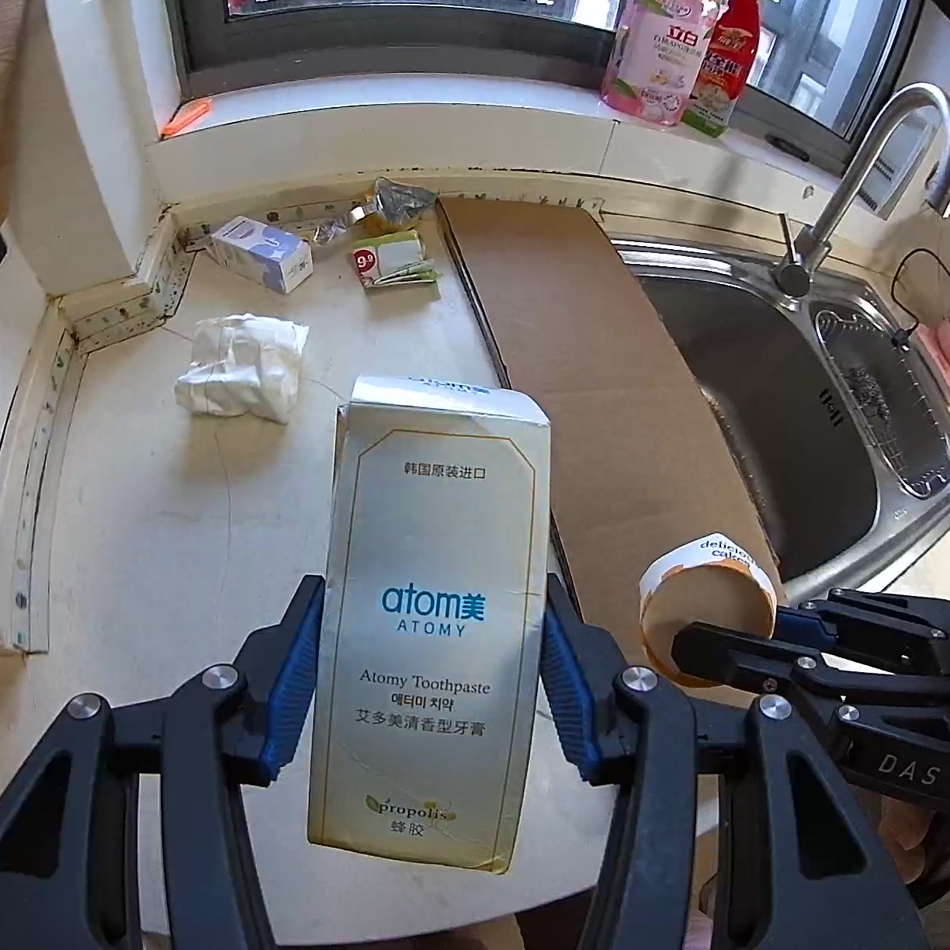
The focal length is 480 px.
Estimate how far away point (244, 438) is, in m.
0.30
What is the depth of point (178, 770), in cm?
5.3
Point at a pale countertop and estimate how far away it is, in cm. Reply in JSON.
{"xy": [130, 501], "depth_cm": 27.0}
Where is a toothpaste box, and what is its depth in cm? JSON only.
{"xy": [433, 625], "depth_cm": 10.3}
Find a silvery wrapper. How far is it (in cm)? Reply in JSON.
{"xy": [398, 202], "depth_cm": 34.8}
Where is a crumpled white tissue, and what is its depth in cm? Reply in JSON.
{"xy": [243, 365], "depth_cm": 27.0}
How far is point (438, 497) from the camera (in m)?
0.11
